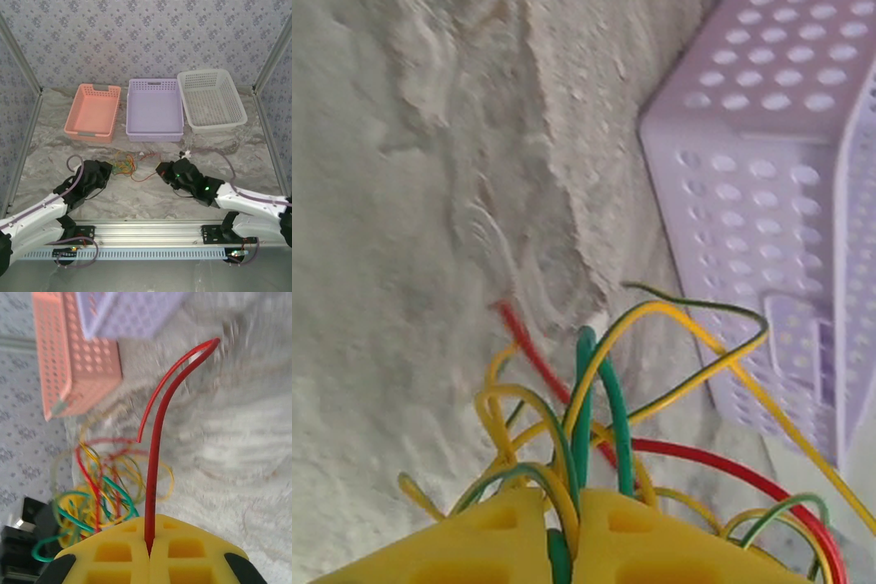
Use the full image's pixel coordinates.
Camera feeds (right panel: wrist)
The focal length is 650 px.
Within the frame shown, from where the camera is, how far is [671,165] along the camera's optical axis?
261 millimetres

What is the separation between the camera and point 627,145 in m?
0.256

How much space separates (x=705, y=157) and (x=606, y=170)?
0.038 metres

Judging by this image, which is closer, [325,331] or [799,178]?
[325,331]

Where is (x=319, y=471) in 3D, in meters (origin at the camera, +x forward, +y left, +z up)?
(0.159, 0.067, -0.045)

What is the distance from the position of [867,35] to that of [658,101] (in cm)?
7.8

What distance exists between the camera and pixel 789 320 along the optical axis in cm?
29.0

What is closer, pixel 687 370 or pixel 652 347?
pixel 652 347

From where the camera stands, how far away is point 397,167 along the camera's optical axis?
0.528 feet

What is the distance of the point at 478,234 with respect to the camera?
193 millimetres

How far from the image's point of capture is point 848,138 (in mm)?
208

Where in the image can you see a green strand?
(584, 435)

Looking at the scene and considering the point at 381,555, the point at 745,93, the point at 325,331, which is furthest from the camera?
the point at 745,93

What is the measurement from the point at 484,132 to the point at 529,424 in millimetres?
108

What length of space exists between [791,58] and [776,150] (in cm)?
4.9

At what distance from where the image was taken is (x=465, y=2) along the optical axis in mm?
169

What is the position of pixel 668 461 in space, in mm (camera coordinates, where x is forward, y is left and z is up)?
(371, -47, -96)

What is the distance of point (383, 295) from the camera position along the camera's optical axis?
6.51 inches
